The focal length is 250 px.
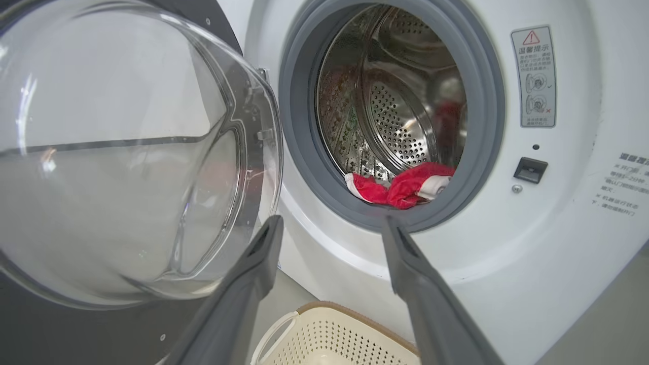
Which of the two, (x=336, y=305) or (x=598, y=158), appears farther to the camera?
(x=336, y=305)

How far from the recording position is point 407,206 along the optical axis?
0.42 m

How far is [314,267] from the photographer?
57.6 centimetres

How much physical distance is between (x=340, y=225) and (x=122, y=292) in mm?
335

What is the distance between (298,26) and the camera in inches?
13.58

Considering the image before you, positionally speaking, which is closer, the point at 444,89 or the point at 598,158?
the point at 598,158

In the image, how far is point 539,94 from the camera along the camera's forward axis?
209 millimetres

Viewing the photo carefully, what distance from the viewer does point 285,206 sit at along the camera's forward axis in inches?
21.40

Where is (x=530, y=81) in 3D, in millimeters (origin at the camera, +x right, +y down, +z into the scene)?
(180, -106, 210)

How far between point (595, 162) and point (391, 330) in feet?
1.33

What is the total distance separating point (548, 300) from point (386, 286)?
21.9 cm

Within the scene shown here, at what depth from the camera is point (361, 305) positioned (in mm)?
509

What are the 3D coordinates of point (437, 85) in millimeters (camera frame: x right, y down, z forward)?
(274, -283, 592)

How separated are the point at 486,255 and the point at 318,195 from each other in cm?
28.6

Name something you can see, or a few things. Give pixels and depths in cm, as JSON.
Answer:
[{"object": "grey warning sticker", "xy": [534, 76], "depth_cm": 20.6}]

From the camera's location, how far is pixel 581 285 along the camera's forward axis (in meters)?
0.23

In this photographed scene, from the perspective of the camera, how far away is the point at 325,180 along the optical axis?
0.49m

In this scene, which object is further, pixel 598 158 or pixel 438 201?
pixel 438 201
